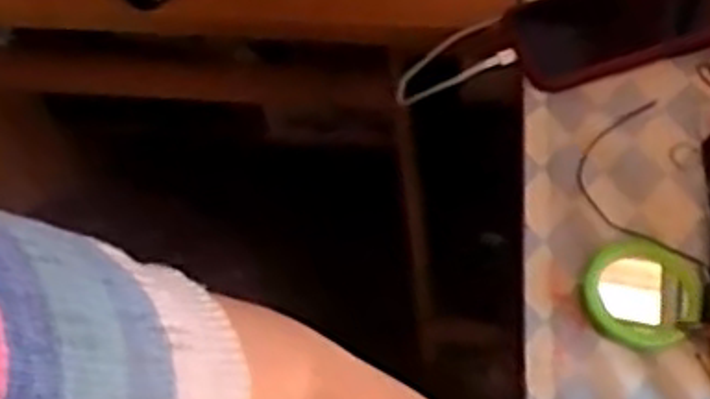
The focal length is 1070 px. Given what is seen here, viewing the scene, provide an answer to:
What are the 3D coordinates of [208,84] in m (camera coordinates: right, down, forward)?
(-0.160, -0.126, 1.171)

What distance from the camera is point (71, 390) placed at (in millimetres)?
294

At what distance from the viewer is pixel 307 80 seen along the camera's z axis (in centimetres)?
115.3

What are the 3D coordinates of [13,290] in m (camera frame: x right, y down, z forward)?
(-0.089, 0.024, 0.287)

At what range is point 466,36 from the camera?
0.937 meters

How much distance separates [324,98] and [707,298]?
66.3cm

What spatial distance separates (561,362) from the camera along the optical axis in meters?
0.606

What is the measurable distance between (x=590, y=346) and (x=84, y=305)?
0.371 meters

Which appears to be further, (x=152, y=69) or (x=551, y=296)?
(x=152, y=69)

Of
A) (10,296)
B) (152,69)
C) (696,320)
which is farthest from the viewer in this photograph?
(152,69)

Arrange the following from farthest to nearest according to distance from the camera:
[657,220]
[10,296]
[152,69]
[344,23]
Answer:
1. [152,69]
2. [344,23]
3. [657,220]
4. [10,296]

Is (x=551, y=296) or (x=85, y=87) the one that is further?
(x=85, y=87)

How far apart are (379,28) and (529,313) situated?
42.6cm

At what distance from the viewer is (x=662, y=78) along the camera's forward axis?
72.8 centimetres

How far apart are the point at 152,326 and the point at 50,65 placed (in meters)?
0.923

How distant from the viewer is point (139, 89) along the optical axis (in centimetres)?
120.6

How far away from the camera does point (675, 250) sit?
2.104ft

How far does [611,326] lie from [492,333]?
93.4 centimetres

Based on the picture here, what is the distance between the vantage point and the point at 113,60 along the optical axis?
1.183 meters

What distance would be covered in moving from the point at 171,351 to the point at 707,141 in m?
0.457

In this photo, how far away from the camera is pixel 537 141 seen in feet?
2.311

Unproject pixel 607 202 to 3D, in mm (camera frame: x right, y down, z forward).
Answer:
(161, 2, 673)

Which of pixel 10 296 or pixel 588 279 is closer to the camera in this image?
pixel 10 296
